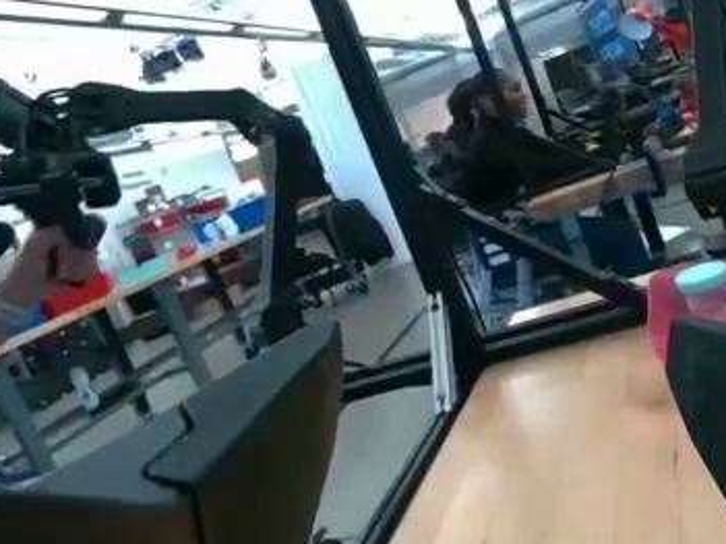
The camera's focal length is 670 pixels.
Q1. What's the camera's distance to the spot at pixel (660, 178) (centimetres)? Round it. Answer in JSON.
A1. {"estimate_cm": 181}

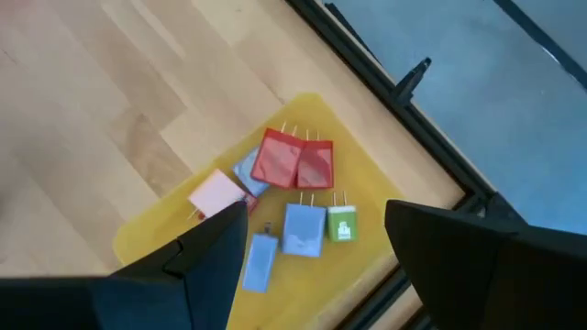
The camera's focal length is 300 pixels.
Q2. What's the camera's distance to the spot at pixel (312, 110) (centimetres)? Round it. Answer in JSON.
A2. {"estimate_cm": 38}

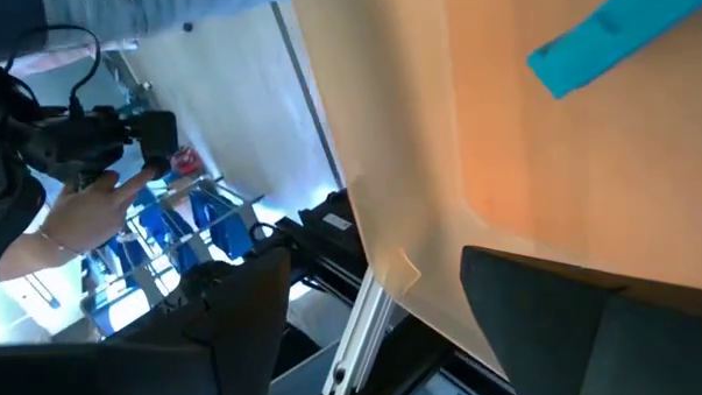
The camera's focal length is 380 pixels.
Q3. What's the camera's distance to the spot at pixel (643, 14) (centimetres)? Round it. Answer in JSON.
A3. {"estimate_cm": 9}

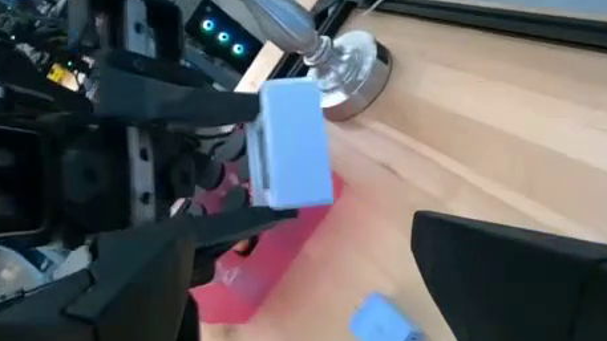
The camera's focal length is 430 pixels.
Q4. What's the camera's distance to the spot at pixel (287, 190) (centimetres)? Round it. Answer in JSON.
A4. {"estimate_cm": 11}

